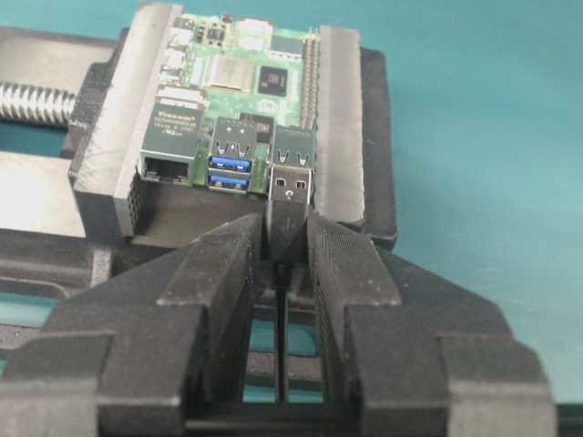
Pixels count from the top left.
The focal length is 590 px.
[request] distance camera the PCB located at (239, 82)
Tell me briefly.
[reply] Maybe 21.4 centimeters.
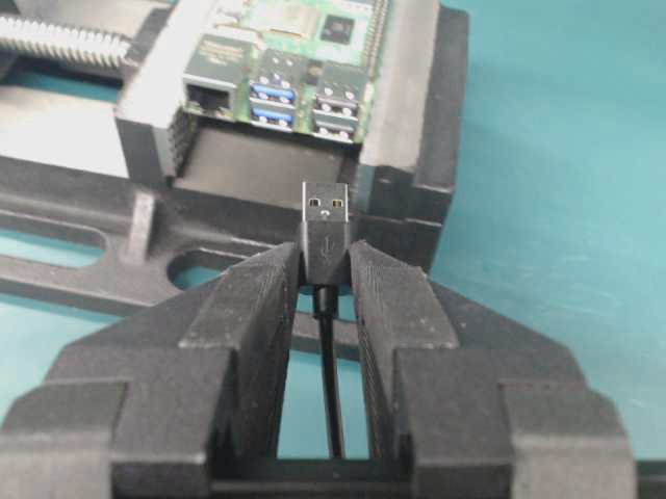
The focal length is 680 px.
[request] distance camera the fixed PCB located at (303, 62)
Tell me briefly.
[reply] Maybe 19.4 centimeters.
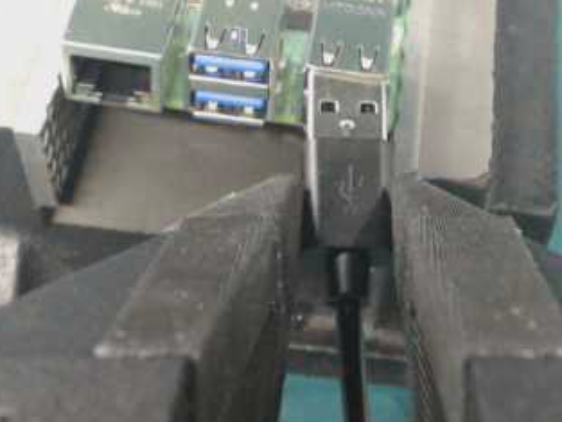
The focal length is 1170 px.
[request] distance camera the USB located at (351, 135)
Tell me briefly.
[reply] Maybe 16.9 centimeters.
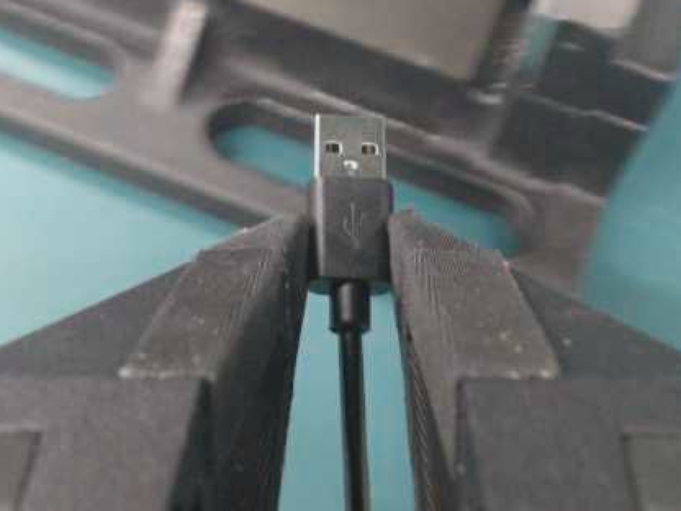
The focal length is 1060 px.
[request] distance camera the USB located at (349, 195)
Tell me briefly.
[reply] Maybe 16.7 centimeters.
